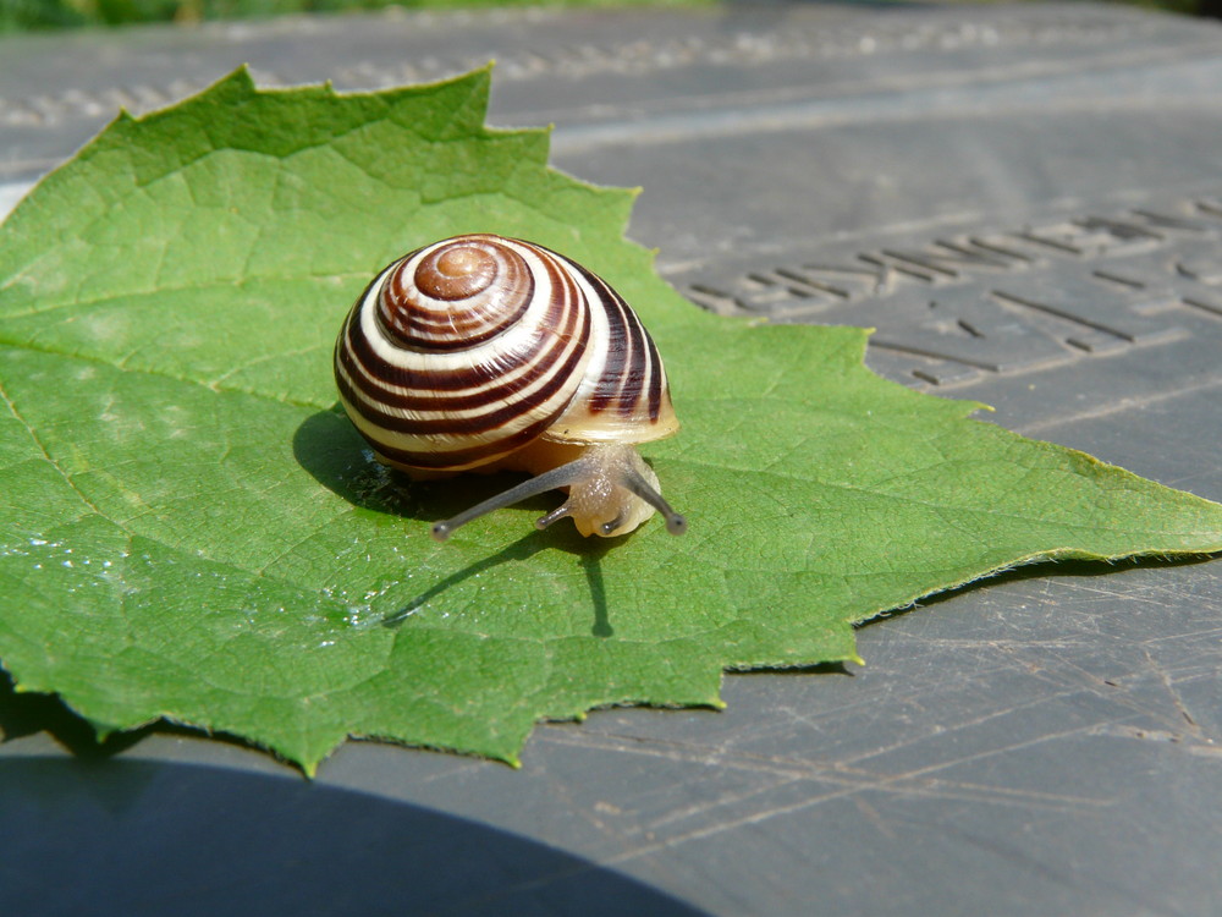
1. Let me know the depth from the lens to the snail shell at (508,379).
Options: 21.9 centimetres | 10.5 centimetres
10.5 centimetres
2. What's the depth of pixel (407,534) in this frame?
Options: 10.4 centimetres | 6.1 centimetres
10.4 centimetres
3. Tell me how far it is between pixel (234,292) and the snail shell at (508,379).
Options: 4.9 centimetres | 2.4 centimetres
2.4 centimetres
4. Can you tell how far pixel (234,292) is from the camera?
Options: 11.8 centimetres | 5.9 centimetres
11.8 centimetres
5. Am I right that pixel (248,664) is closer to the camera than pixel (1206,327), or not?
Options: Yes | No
Yes
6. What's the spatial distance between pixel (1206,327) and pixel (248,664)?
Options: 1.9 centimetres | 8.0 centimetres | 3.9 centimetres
8.0 centimetres
